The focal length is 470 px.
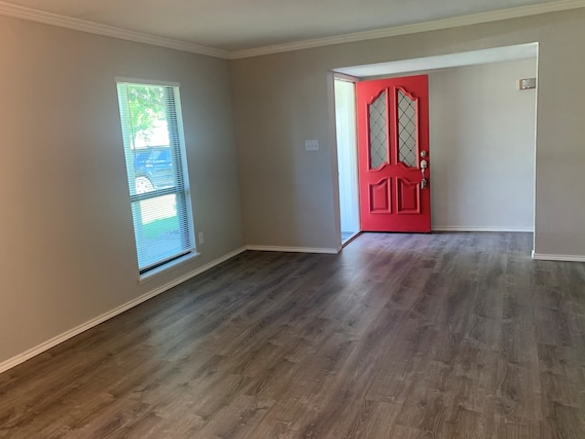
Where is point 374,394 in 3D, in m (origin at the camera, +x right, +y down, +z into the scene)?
(0.43, 0.92, 2.50)

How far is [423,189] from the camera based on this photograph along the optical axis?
589 centimetres

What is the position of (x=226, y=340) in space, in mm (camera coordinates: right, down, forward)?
(-456, 838, 3252)

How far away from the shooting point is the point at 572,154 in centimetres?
423

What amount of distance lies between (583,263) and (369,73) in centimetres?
310

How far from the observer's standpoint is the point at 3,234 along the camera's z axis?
298 centimetres

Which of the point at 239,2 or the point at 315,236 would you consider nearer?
the point at 239,2

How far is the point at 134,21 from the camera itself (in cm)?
354

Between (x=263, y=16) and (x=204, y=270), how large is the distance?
2565 millimetres

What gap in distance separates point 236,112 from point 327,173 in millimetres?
1280

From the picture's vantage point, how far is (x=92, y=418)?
95.5 inches

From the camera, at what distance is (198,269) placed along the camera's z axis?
488 cm

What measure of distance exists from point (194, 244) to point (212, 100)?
1.56 metres

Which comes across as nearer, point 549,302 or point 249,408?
point 249,408

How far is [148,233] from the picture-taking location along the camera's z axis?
4.28 metres

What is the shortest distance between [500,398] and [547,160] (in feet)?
8.89

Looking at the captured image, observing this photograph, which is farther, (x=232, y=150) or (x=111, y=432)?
(x=232, y=150)

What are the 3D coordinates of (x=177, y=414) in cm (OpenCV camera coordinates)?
(-59, 100, 242)

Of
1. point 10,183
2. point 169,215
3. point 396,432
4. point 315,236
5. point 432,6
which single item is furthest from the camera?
point 315,236

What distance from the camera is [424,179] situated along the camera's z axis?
586 centimetres

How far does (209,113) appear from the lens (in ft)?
16.4

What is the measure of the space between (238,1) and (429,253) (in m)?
3.22

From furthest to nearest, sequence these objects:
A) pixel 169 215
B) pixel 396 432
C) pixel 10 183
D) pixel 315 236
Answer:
1. pixel 315 236
2. pixel 169 215
3. pixel 10 183
4. pixel 396 432
